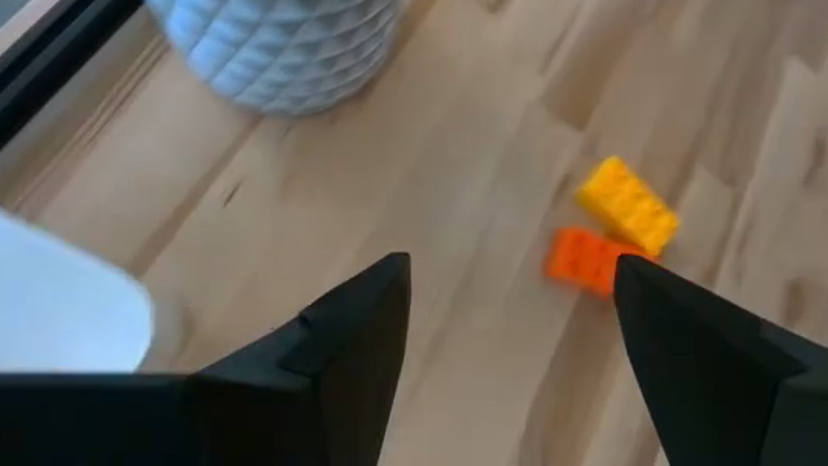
> Would a 300 millimetres advance of the TCP along its approach vector fall short of the red-orange block at (x=584, y=254)? Reply YES or NO.
NO.
> Should you shift left or right to be lined up with the red-orange block at (x=584, y=254)?
Right.
